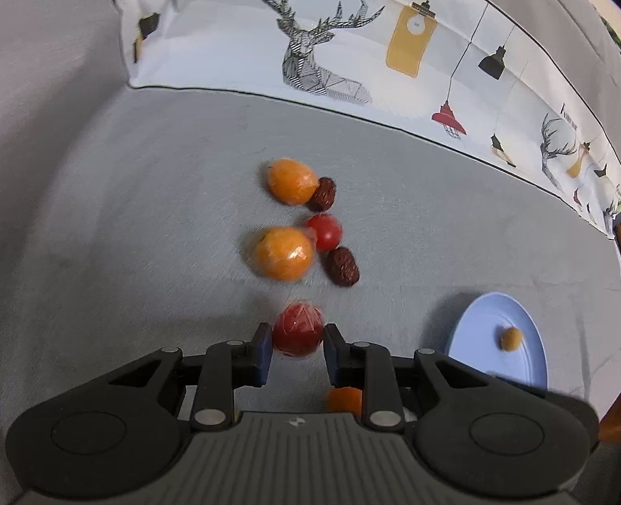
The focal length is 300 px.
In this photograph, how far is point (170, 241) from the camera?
200 mm

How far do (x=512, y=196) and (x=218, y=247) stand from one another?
1.510 feet

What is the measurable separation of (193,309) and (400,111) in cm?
36.8

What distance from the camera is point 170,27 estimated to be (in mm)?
260

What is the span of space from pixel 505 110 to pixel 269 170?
508mm

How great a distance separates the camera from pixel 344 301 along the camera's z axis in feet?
0.76

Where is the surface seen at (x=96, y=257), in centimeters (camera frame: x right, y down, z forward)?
(-15.3, 0.3, 17.3)

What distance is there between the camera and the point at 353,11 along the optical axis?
0.31 meters

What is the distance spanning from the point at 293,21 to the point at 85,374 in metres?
0.44

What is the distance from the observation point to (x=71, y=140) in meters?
0.16

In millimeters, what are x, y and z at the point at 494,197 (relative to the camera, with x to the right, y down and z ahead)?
(277, -83, 381)

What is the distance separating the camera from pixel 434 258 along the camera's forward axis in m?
0.29

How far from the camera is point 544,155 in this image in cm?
52.5

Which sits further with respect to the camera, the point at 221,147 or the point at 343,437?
the point at 221,147

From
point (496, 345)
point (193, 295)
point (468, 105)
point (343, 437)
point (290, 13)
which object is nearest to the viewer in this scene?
point (343, 437)

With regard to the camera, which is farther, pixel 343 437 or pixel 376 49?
pixel 376 49

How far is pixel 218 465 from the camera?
0.04m

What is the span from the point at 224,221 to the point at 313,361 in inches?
4.85

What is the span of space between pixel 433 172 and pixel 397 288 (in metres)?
0.18

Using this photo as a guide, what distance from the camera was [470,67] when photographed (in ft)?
1.24

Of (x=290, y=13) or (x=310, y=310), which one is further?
(x=290, y=13)

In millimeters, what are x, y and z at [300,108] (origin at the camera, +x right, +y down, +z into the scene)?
(-11, -159, 303)

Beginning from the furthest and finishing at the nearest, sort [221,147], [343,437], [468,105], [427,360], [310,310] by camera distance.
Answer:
[468,105], [221,147], [310,310], [427,360], [343,437]
